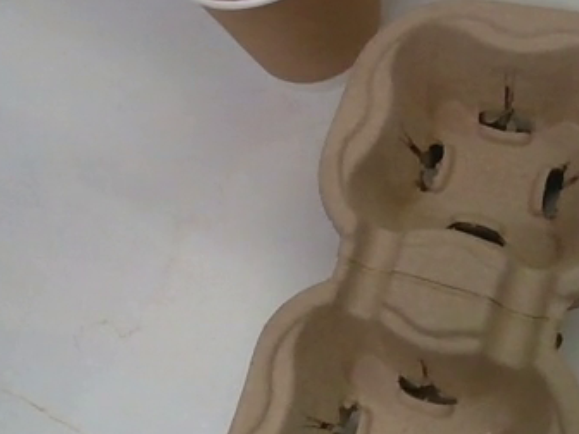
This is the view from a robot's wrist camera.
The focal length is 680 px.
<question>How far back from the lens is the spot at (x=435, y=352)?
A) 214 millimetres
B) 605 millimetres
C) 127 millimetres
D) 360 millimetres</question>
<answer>A</answer>
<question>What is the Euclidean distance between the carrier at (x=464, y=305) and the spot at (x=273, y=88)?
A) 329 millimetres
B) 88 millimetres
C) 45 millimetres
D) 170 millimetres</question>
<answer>D</answer>
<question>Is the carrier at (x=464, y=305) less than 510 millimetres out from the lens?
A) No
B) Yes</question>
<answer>B</answer>
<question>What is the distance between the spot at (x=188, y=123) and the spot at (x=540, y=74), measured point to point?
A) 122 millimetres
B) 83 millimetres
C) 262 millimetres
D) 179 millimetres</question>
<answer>D</answer>
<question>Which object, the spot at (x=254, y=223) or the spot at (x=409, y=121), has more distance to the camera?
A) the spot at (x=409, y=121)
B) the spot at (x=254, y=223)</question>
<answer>B</answer>
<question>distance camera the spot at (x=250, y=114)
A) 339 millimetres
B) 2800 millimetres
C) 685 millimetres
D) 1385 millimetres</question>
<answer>A</answer>
